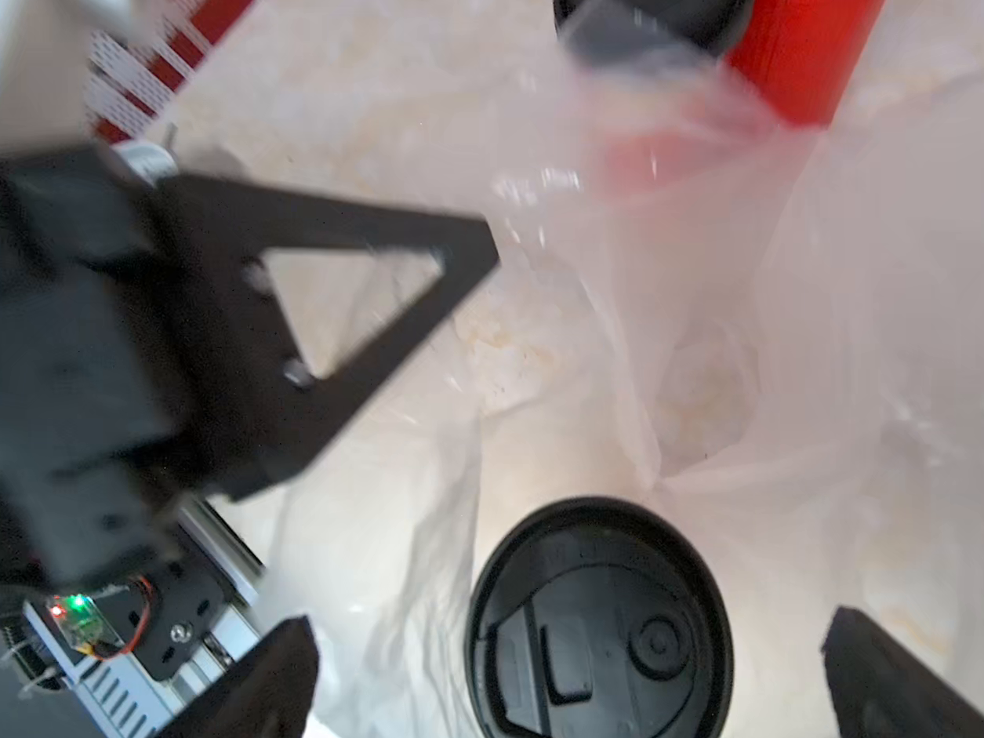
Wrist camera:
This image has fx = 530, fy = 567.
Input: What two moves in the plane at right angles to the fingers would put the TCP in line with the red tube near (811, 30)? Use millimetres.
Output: right 132 mm, up 107 mm
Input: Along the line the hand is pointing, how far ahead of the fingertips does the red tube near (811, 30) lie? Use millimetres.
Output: approximately 265 mm
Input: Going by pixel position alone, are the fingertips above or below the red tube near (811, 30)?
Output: below
